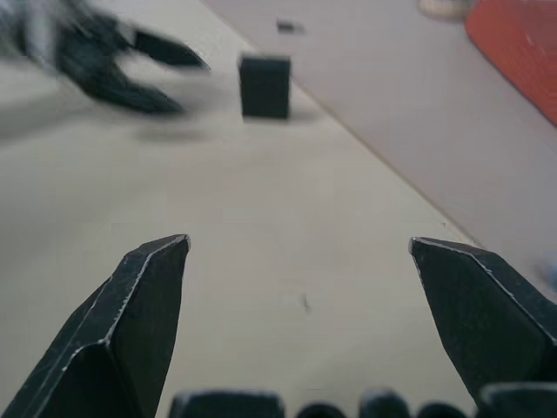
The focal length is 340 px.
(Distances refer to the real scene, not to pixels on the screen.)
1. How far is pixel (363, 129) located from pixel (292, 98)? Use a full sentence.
Taking depth into account, pixel (363, 129) and pixel (292, 98) are 7.7 centimeters apart.
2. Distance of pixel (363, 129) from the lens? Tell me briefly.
The z-distance from the camera to pixel (363, 129) is 30.6 centimeters.
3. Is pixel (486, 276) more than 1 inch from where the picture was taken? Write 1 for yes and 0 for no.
1
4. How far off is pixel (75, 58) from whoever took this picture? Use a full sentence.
The estimated depth of pixel (75, 58) from the camera is 25.2 centimeters.
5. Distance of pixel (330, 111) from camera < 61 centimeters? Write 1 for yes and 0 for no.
1
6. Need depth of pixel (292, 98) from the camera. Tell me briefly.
The camera is separated from pixel (292, 98) by 33.5 centimeters.
